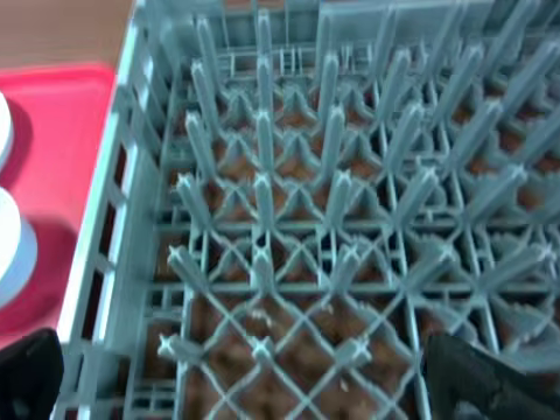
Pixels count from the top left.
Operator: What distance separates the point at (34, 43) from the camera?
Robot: Estimated at 45.2 cm.
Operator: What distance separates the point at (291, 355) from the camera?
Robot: Estimated at 28.5 cm.
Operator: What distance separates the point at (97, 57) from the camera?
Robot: Estimated at 43.6 cm.
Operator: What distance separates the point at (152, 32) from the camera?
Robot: Estimated at 34.2 cm.
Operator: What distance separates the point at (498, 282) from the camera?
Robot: Estimated at 26.8 cm.
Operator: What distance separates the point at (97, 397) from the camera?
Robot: Estimated at 22.5 cm.
